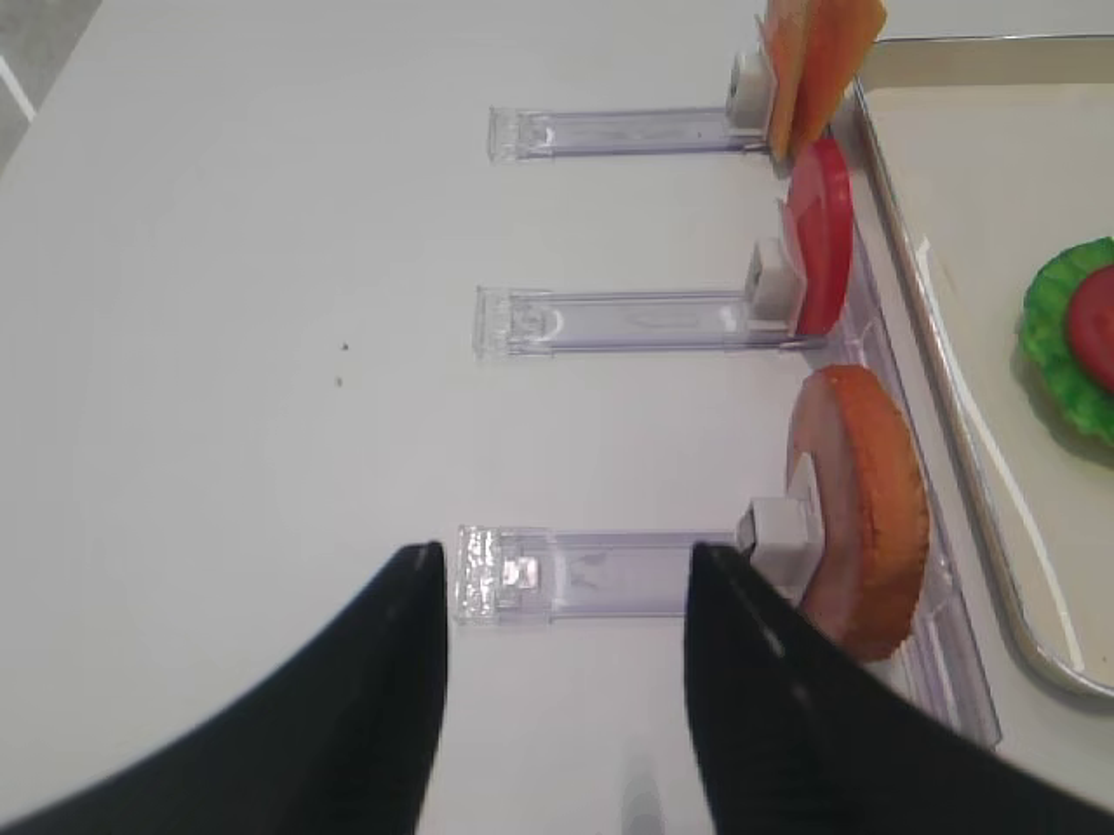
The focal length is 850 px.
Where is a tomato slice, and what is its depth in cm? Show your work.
Position in the image: (822, 213)
Opposite edges: (814, 144), (830, 329)
Span in the image = √((830 − 814)² + (329 − 144)²) = 186 px
True span ≈ 7.5 cm
Depth = focal length × true span / span in the image = 850 × 7.5 / 186 = 34.3 cm
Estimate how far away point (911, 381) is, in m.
0.370
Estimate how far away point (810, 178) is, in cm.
34.6
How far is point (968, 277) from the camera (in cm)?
40.6
